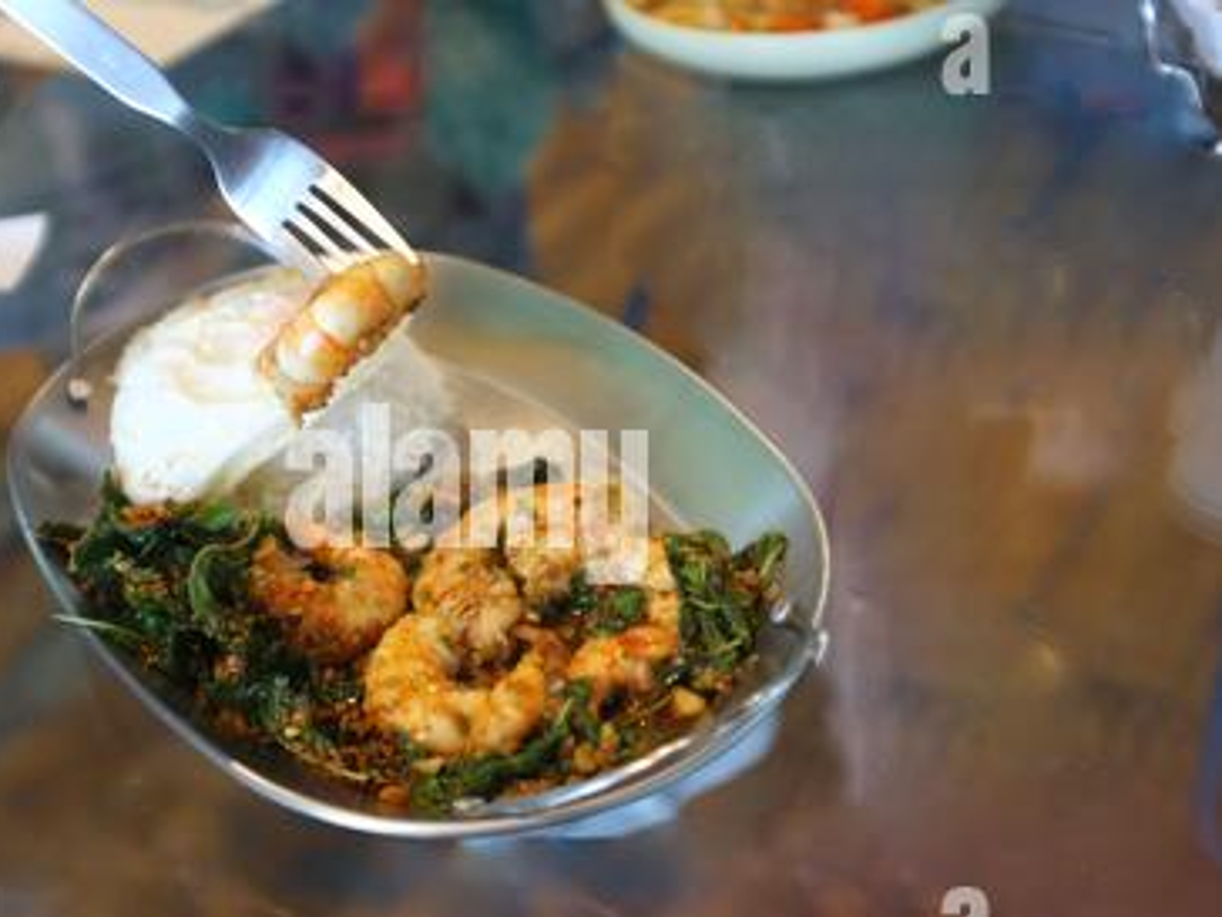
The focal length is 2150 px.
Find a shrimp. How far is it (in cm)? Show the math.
Location: (451, 703)
Edge pixels: (364, 680), (548, 703)
Span in pixels = √((548 - 364)² + (703 - 680)²) = 185 px
Actual span ≈ 4.6 cm
Depth = focal length · actual span / span in pixels = 2150 · 4.6 / 185 = 53.5 cm
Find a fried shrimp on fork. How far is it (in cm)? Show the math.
Location: (340, 327)
Edge pixels: (276, 387), (411, 260)
Span in pixels = √((411 - 276)² + (387 - 260)²) = 185 px
Actual span ≈ 5.0 cm
Depth = focal length · actual span / span in pixels = 2150 · 5.0 / 185 = 58.1 cm
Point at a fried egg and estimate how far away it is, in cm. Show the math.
Location: (203, 394)
Edge pixels: (139, 502), (273, 273)
Span in pixels = √((273 - 139)² + (502 - 273)²) = 265 px
Actual span ≈ 7.7 cm
Depth = focal length · actual span / span in pixels = 2150 · 7.7 / 265 = 62.5 cm
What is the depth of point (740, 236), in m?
0.73
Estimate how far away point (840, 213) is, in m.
0.73
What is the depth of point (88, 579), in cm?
58.4
